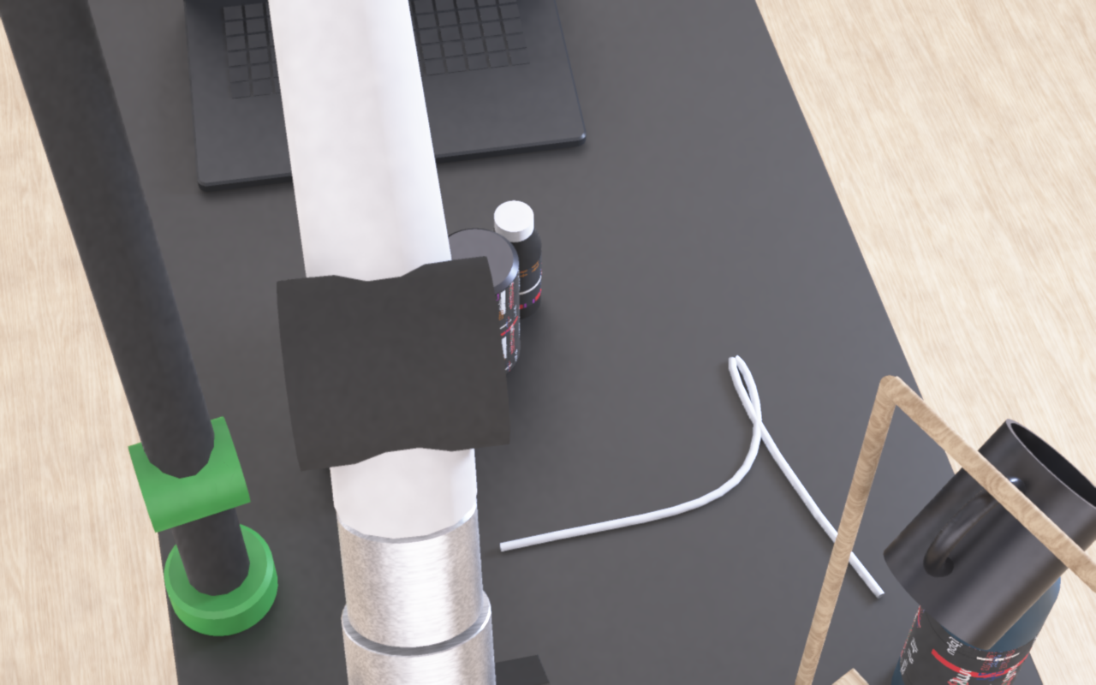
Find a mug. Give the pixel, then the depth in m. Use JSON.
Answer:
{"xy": [987, 544], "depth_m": 0.889}

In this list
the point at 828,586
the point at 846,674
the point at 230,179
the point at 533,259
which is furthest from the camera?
the point at 230,179

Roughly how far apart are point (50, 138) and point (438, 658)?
37.8 cm

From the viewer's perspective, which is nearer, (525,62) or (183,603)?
(183,603)

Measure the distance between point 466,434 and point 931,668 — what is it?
54.6cm

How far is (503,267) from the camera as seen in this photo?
53.37 inches

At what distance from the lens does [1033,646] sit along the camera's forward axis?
233.3cm

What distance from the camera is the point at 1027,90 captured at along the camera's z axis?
9.421ft

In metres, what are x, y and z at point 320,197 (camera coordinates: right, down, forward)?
(-0.099, -0.063, 0.797)

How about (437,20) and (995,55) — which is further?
(995,55)

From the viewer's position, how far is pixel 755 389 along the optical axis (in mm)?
1435

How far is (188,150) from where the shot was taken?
62.11 inches

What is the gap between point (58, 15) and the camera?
948 millimetres

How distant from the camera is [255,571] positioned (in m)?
1.309

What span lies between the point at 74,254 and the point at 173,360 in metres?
1.637

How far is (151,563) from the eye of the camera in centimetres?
239.3

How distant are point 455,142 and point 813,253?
318 millimetres

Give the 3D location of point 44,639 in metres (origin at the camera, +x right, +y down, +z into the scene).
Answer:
(-0.642, 0.378, 2.331)
